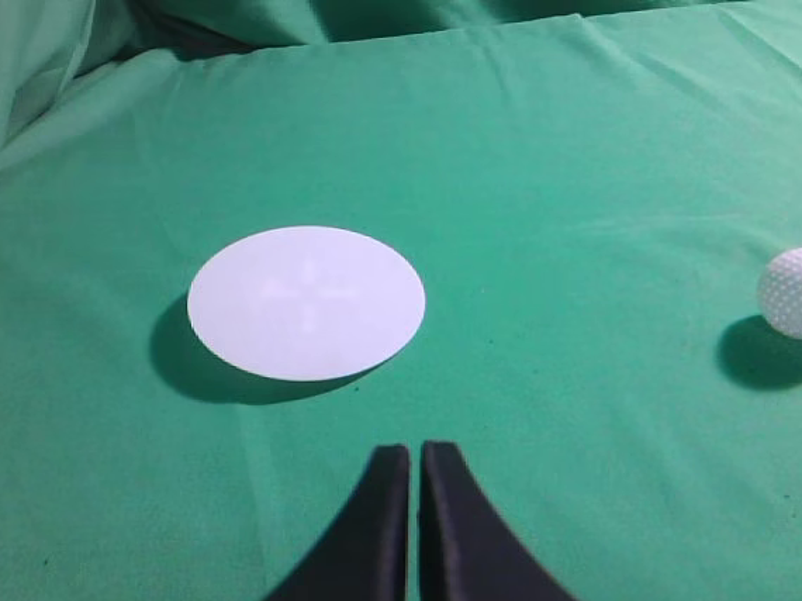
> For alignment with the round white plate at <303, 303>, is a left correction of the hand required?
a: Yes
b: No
a
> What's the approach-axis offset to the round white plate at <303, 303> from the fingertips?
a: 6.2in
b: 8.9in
b
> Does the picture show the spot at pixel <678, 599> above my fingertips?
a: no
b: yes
a
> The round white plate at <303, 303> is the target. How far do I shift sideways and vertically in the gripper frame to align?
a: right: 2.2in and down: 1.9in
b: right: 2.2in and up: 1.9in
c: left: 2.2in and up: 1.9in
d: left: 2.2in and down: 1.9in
d
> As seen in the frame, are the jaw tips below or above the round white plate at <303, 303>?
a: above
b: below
b
